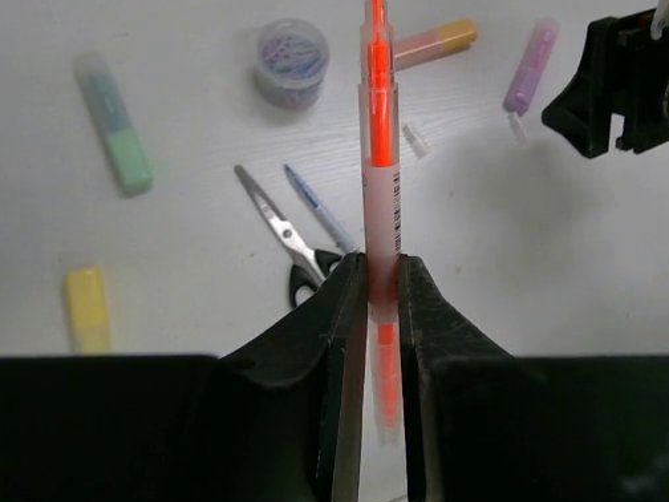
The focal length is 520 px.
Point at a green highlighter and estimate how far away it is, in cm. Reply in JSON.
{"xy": [129, 161], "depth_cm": 39.6}
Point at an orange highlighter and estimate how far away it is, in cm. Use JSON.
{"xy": [377, 90], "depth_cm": 13.2}
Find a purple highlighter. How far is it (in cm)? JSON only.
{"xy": [544, 33], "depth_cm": 54.2}
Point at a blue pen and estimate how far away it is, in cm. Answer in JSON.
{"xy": [336, 230], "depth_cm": 43.9}
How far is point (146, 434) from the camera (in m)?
0.03
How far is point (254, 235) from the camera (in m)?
0.42
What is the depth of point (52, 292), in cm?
37.3
